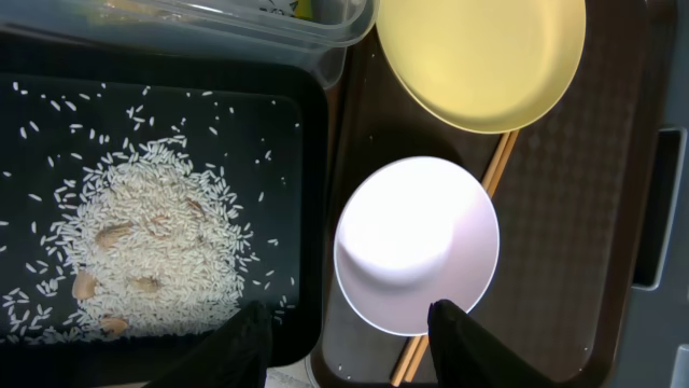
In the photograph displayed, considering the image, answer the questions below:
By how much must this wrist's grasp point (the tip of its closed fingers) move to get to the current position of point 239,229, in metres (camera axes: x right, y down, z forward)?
(-0.074, -0.010, 0.147)

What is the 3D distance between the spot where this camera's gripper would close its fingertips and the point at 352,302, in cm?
15.1

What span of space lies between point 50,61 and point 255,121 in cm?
11.7

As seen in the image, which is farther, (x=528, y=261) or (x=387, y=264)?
(x=528, y=261)

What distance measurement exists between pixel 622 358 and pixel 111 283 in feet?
1.424

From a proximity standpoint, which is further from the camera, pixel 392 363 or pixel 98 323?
pixel 392 363

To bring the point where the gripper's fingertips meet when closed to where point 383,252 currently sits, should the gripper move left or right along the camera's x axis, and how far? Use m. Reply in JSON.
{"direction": "right", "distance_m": 0.029}

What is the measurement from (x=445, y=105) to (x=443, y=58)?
0.036 meters

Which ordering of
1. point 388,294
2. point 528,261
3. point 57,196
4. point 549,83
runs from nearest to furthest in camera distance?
point 57,196 < point 388,294 < point 549,83 < point 528,261

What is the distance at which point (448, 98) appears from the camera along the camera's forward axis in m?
0.278

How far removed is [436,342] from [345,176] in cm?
19.1

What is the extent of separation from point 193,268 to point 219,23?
15.4cm

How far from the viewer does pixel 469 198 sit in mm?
264

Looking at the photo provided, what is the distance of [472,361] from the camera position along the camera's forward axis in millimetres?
62

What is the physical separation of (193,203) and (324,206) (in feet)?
0.287

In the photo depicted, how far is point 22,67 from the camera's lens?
199mm

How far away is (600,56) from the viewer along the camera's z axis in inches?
12.53

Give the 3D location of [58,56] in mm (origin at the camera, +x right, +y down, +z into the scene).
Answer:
(-159, -76, 191)

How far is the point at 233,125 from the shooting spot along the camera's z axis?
9.35 inches

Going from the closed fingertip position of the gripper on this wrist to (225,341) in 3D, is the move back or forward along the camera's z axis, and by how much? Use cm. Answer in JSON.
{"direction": "back", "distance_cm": 2.4}

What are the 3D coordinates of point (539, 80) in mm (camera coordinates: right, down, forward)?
(163, -97, 294)

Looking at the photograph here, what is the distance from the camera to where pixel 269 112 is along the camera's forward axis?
0.799 ft

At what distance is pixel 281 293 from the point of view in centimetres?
25.4

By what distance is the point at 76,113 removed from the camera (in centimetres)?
21.3

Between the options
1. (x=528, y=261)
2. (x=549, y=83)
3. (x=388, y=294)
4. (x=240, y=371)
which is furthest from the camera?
(x=528, y=261)

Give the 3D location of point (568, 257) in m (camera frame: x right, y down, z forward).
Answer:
(0.207, 0.058, 0.324)
